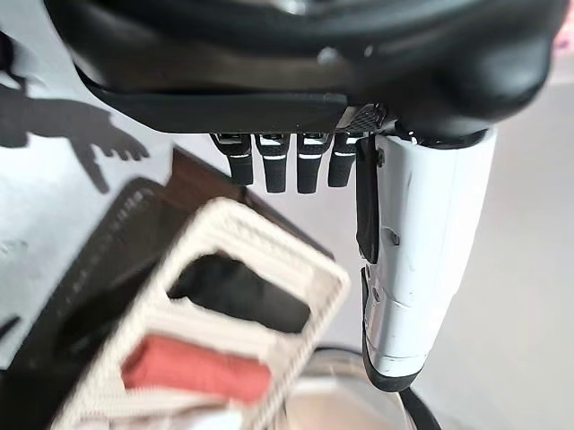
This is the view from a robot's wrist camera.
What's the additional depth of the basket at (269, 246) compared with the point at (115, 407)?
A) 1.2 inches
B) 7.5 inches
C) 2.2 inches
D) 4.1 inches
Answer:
D
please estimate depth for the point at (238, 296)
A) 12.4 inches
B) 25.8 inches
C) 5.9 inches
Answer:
A
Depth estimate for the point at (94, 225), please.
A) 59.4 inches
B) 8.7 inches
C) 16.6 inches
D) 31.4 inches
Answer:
C
